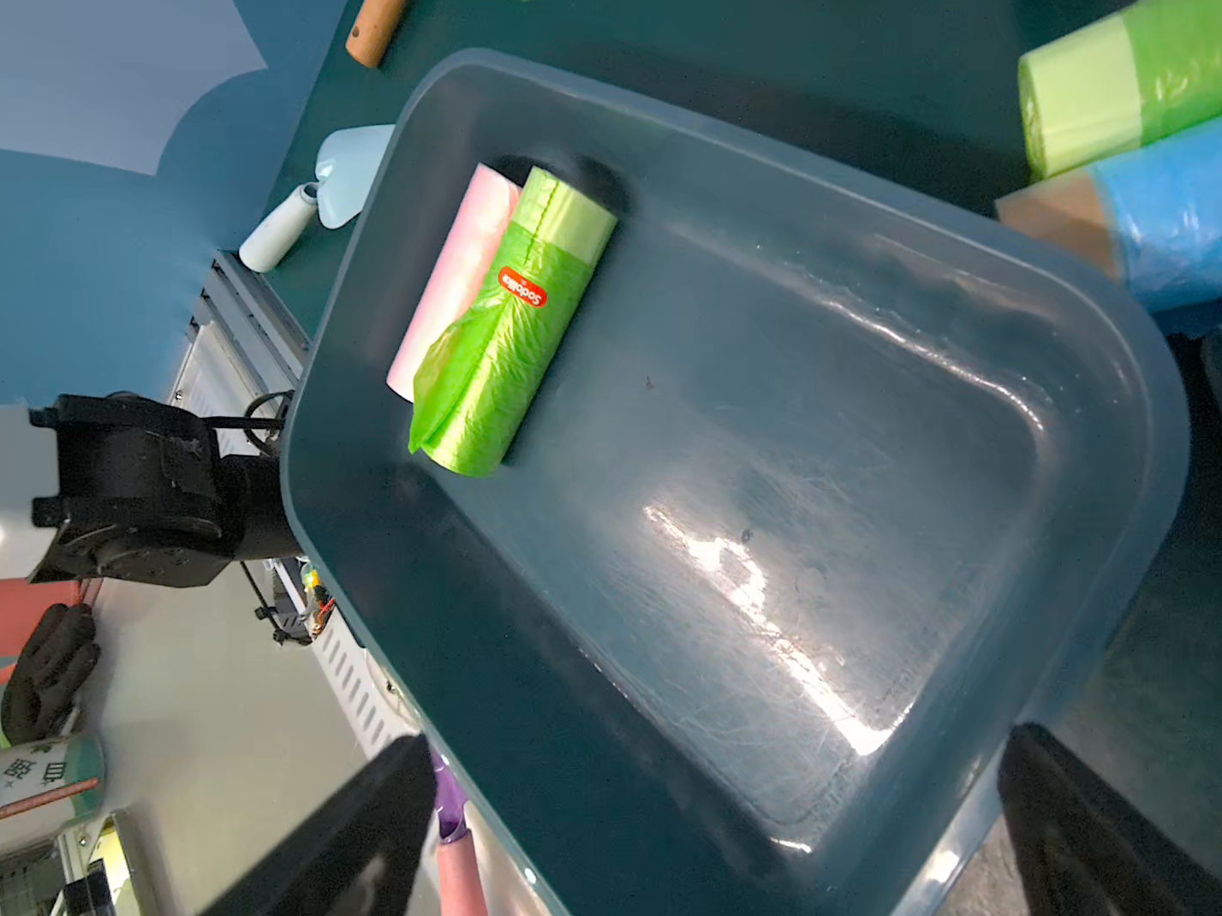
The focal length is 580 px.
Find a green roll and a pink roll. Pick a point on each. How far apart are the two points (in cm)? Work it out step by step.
Green roll: pixel (484, 365), depth ≈ 28.4 cm
Pink roll: pixel (490, 198), depth ≈ 30.1 cm
Offset across the image ≈ 8.4 cm
Depth offset = 30.1 − 28.4 = 1.7 cm
Distance = √(offset across the image² + depth offset²) = √(8.4² + 1.7²) = 8.6 cm
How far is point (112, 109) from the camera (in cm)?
45.2
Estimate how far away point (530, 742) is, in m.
0.249
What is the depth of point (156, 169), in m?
0.489
